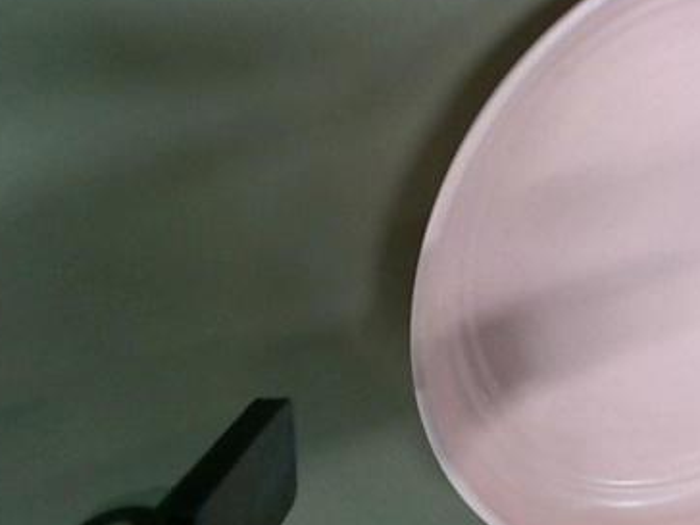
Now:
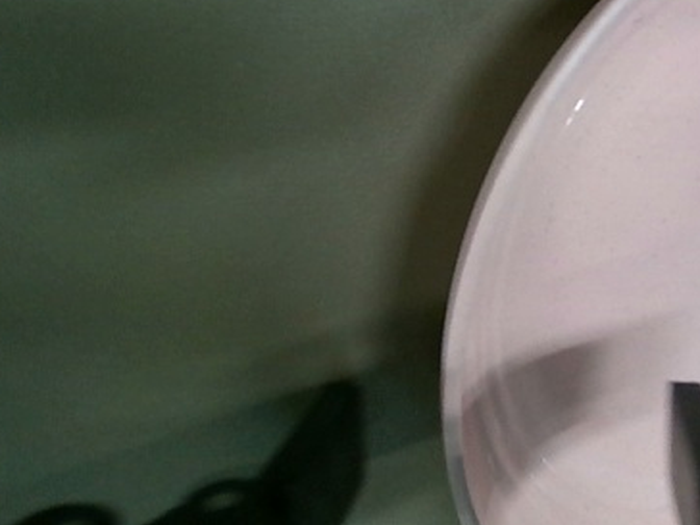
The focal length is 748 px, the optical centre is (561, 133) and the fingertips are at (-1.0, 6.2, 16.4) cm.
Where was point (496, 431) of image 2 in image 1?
[464, 372]
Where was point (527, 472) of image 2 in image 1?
[495, 408]
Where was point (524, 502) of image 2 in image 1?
[492, 434]
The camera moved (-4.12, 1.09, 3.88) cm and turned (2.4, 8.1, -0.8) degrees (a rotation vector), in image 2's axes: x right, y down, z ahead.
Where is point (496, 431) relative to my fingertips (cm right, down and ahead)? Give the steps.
In image 1: (464, 372)
Lens distortion: small
Corrected for the turn = (464, 372) rotated by (-2.4, -8.1, 0.8) degrees = (348, 413)
Shift in x = 348 - 496 = -148 px
Pixels from centre = 348 - 561 = -213 px
Depth = (focal length * move right - pixels from centre * move ahead) / shift = (748 * (-4.12) - (-213) * 3.88) / (-148) = (-3081.76 - (-826.44)) / (-148) = -2255.32 / (-148) = 15.2 cm
Right of the camera = (x - centre x) * depth / focal length = (496 - 561) * 15.2 / 748 = -1.3 cm
Down from the camera = (y - centre y) * depth / focal length = (431 - 133) * 15.2 / 748 = 6.1 cm
From the fingertips = (right, down, depth) - fingertips = (-1.3, 6.1, 15.2) - (-1.0, 6.2, 16.4) = (-0.3, -0.1, -1.2) cm
If I closed now, would that point be between the fingertips? yes
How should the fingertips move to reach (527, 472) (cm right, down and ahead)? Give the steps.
In image 1: (495, 408)
Lens distortion: small
Corrected for the turn = (495, 408) rotated by (-2.4, -8.1, 0.8) degrees = (380, 449)
Shift in x = 380 - 527 = -147 px
Pixels from centre = 380 - 561 = -181 px
Depth = (focal length * move right - pixels from centre * move ahead) / shift = (748 * (-4.12) - (-181) * 3.88) / (-147) = (-3081.76 - (-702.28)) / (-147) = -2379.48 / (-147) = 16.2 cm
Right of the camera = (x - centre x) * depth / focal length = (527 - 561) * 16.2 / 748 = -0.7 cm
Down from the camera = (y - centre y) * depth / focal length = (472 - 133) * 16.2 / 748 = 7.3 cm
From the fingertips = (right, down, depth) - fingertips = (-0.7, 7.3, 16.2) - (-1.0, 6.2, 16.4) = (0.3, 1.1, -0.2) cm
If I closed now, would that point be between the fingertips? maybe
